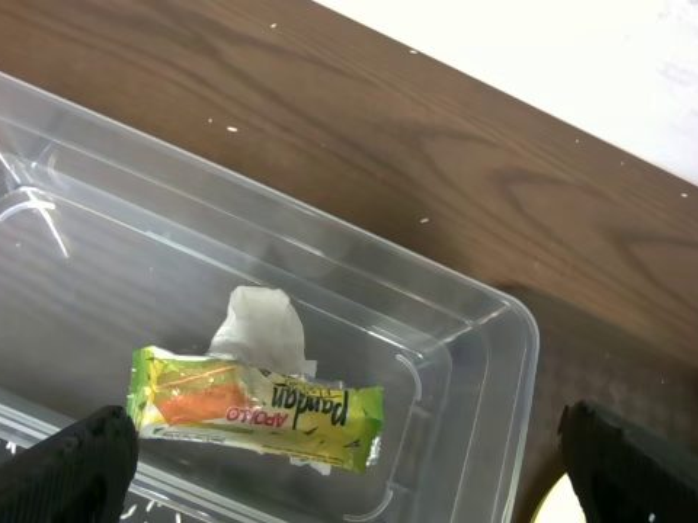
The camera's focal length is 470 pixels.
Operator: In this picture, how far from the camera is the spot at [192, 55]? A rough figure will do. Spell it out.
Robot: Three hundred eighty-two millimetres
Operator: How far is the spot at [407, 458] to the spot at [413, 491]? A rough figure will do. Spell it out.
Robot: Eighteen millimetres
Operator: The spot at [285, 350] is how far from the camera? A rough figure will do. Spell it out.
Robot: Two hundred sixty-seven millimetres
Operator: please estimate depth for the spot at [291, 419]
A rough figure will do. Spell it out.
Robot: Two hundred thirty-nine millimetres
